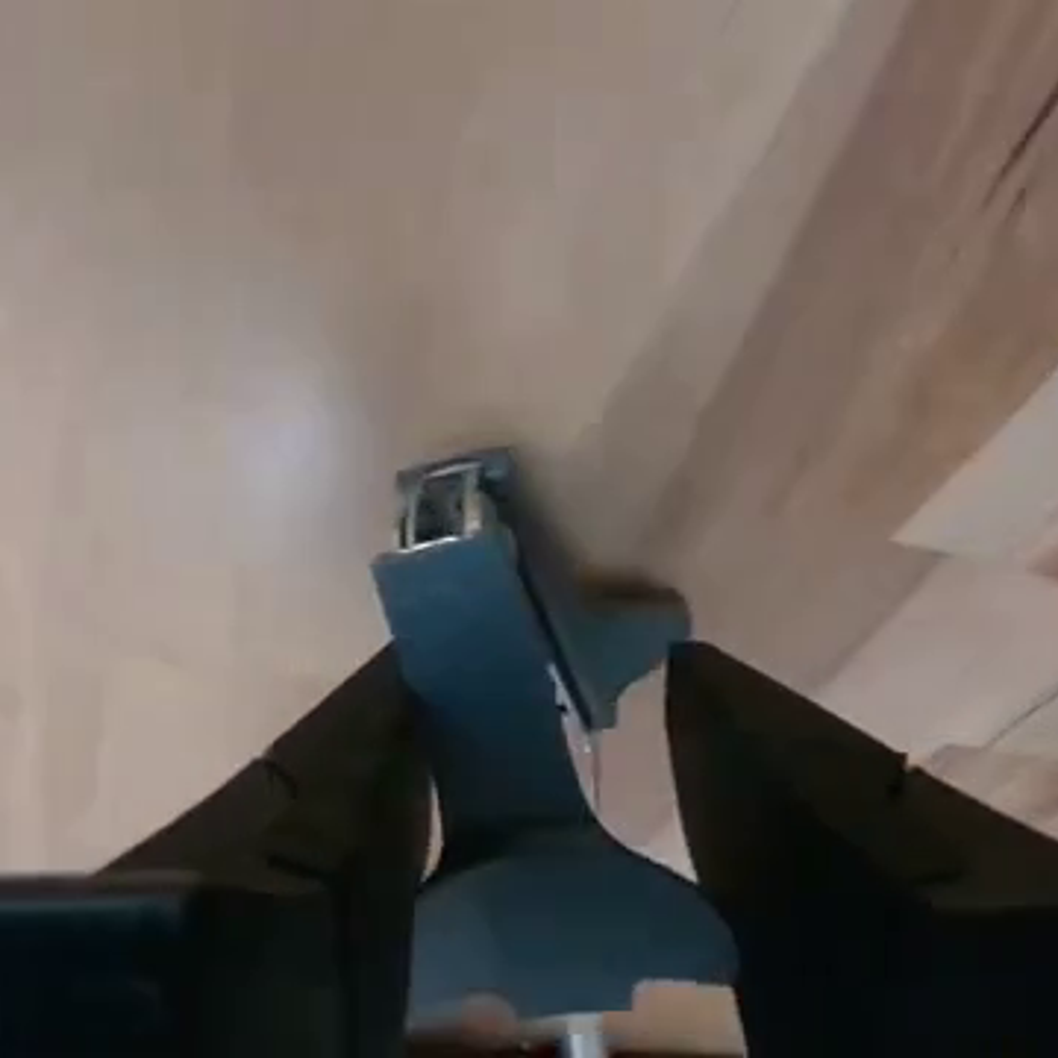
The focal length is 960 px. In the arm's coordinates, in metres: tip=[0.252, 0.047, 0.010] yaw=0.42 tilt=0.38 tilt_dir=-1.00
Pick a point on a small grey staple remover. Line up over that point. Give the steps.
Small grey staple remover: pixel (492, 692)
Where the gripper would land: (557, 702)
Offset right in the image ≈ -0.008 m
Offset up in the image ≈ 0.014 m
Image right, in the arm's axes = (cos(yaw), sin(yaw)) = (cos(0.42), sin(0.42)) = (0.913, 0.408)
Image up, in the arm's axes = (-sin(yaw), cos(yaw)) = (-0.408, 0.913)
Move = offset right × image right + offset up × image up = -0.008 × (0.913, 0.408) + 0.014 × (-0.408, 0.913) = (-0.013, 0.010) m
Goal = tip + move = (0.252, 0.047) + (-0.013, 0.010) = (0.239, 0.057) m
Length of the move = √((-0.013)² + 0.010²) = 0.016 m
Already lined up (within 0.02 m)? 0.016 < 0.02, so yes
